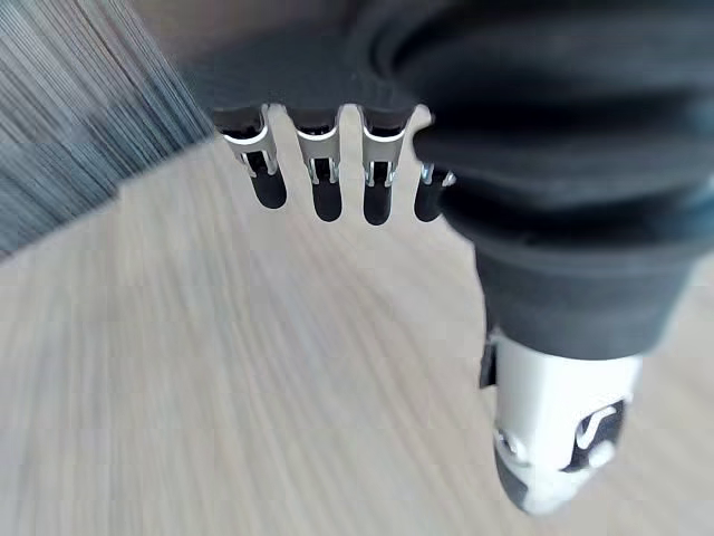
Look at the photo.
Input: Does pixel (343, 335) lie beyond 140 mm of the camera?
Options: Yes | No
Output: Yes
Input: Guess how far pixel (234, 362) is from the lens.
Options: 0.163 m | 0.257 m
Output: 0.257 m
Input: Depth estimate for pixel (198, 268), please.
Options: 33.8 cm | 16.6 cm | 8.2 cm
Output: 33.8 cm
